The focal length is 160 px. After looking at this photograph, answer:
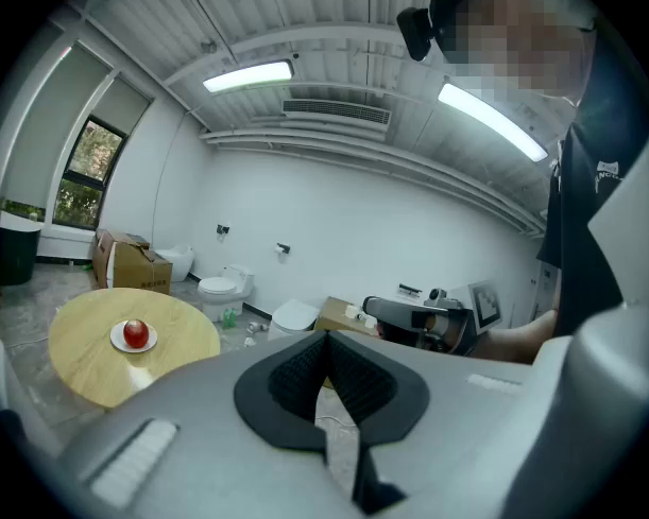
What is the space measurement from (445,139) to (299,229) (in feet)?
7.135

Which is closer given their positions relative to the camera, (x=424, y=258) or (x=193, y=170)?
(x=424, y=258)

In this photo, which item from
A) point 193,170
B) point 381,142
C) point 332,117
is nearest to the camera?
point 332,117

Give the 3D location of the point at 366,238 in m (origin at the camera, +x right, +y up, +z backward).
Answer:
(0.556, 0.278, -2.043)

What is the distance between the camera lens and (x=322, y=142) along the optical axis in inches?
70.36

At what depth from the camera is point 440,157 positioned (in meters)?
1.611

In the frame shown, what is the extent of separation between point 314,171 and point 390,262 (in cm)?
167.8

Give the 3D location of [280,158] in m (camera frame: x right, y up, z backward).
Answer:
(-0.695, 1.604, -2.245)

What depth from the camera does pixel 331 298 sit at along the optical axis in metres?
1.958

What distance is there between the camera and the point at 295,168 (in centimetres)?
220.5

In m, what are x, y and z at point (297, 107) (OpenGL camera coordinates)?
(-0.303, 1.711, -1.377)

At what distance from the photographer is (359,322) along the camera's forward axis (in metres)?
1.450

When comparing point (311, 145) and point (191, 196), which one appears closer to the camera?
point (311, 145)

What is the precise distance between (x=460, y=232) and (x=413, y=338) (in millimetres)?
2521

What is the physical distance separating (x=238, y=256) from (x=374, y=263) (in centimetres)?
198.0

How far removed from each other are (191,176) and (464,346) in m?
3.690

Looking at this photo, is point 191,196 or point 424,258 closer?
point 424,258

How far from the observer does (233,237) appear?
2302mm

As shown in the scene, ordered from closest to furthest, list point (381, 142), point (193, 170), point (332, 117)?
1. point (332, 117)
2. point (381, 142)
3. point (193, 170)

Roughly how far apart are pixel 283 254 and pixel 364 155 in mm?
1664

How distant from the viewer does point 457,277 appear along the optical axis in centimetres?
185.7

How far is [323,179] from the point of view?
214.4cm

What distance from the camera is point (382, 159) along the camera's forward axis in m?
1.640
